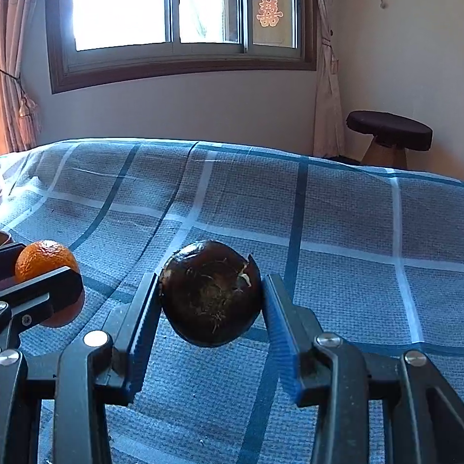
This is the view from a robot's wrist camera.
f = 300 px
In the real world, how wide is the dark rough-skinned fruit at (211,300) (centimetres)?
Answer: roughly 3.9 cm
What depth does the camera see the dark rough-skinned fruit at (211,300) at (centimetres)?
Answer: Around 10.6 cm.
